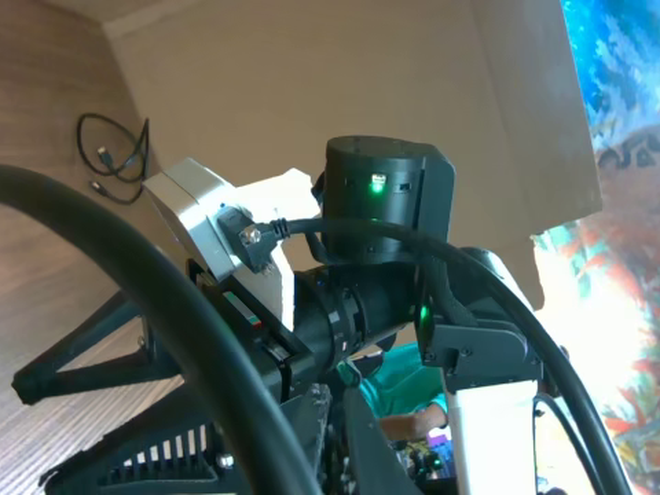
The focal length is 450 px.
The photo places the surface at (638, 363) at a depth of 238.0 cm.
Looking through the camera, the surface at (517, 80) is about 76.2 cm away.
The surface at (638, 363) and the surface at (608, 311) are 35.5 cm apart.
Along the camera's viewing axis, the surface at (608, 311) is 234.1 cm out.
